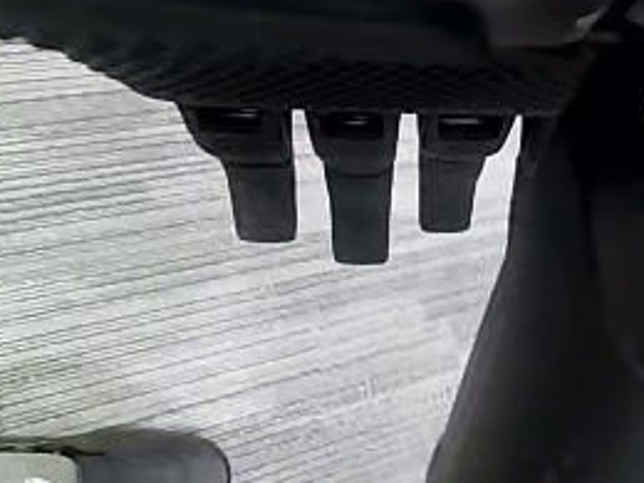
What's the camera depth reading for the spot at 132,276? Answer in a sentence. It's roughly 60.4 centimeters from the lens.
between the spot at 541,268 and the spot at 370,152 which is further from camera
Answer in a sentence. The spot at 370,152 is farther.
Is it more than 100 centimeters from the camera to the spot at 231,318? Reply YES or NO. NO.
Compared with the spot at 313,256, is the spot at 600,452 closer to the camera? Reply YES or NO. YES.
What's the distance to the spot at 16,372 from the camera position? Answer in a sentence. It's about 57.7 centimeters away.
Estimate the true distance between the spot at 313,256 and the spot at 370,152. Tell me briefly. Estimated: 50.5 centimeters.
